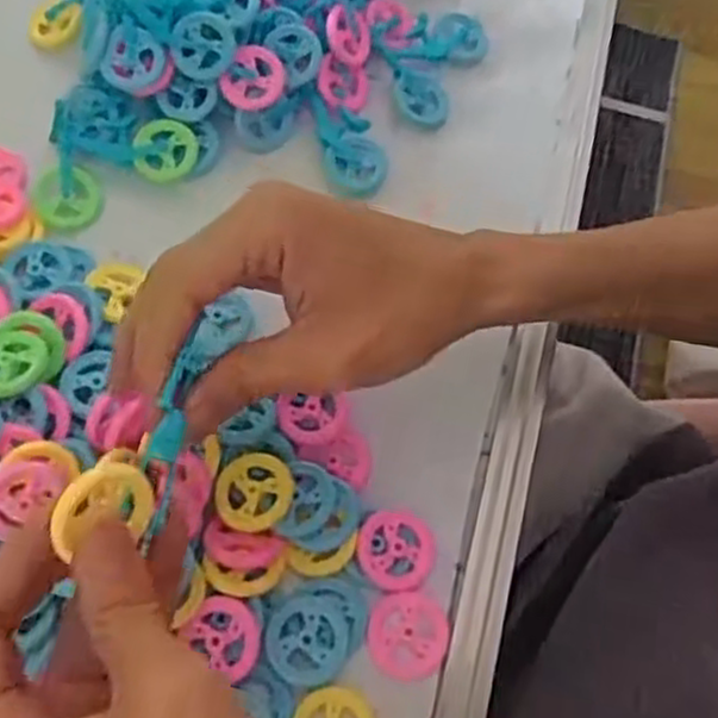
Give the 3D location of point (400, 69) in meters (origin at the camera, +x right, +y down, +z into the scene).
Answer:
(0.021, -0.144, 0.430)

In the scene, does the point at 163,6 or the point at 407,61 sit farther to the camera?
the point at 407,61

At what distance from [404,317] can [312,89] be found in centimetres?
17.8

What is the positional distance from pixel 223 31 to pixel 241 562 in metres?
0.232

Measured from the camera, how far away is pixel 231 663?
0.321 meters

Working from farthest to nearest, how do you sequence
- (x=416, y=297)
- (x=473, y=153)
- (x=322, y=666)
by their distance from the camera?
(x=473, y=153) > (x=322, y=666) > (x=416, y=297)

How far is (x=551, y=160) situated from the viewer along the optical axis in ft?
1.449

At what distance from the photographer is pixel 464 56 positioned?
453mm

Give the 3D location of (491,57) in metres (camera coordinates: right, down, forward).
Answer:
(0.070, -0.159, 0.458)

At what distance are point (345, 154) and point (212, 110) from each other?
0.066 meters

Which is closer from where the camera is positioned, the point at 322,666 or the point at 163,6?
the point at 322,666

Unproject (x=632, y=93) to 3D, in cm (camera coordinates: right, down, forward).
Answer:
(35.4, -34.4, 112.8)

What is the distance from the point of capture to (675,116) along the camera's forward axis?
108.6cm

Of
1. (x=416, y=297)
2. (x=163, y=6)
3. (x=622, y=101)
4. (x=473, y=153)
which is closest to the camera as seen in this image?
(x=416, y=297)

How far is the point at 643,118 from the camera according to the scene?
1.090 metres

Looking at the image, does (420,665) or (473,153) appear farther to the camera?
(473,153)

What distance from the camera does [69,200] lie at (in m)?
0.394

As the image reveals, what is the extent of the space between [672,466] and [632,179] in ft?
2.308

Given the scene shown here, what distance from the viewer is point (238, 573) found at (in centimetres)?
32.9

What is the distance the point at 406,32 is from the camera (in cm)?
45.0

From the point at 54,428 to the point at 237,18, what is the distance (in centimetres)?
19.8

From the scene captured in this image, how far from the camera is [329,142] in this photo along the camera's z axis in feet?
1.368

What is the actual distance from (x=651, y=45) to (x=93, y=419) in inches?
39.61
